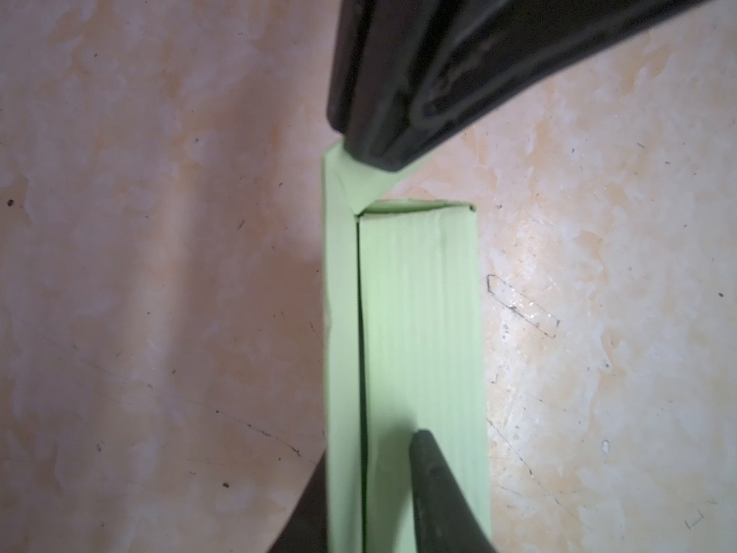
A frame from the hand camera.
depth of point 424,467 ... 3.1 inches
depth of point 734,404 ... 7.9 inches
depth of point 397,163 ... 2.7 inches
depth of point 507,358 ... 7.9 inches
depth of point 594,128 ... 8.2 inches
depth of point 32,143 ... 7.9 inches
